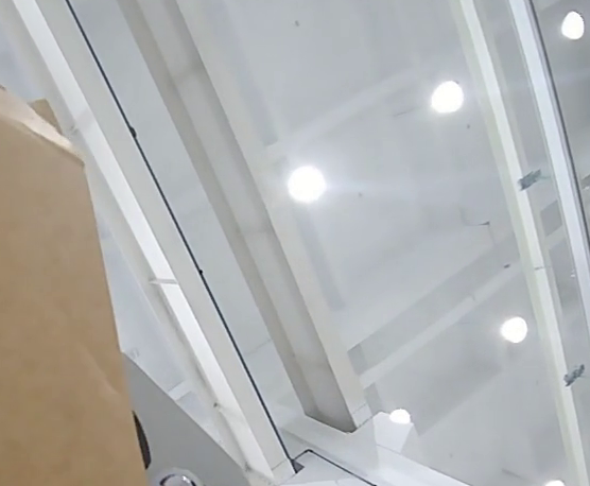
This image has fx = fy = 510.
Query: Please verify whether the lens is less than 20 feet from the spot at pixel [572, 328].
1) No
2) Yes
Result: 2
Query: Give the 3D distance separating the spot at pixel [367, 207] and the spot at pixel [370, 339].
1) 15.1 feet
2) 2.2 feet
3) 4.2 feet
4) 8.0 feet
Result: 3
Query: What depth does the camera see the spot at pixel [567, 65] at?
1) 6.8 feet
2) 10.2 feet
3) 15.4 feet
Result: 3
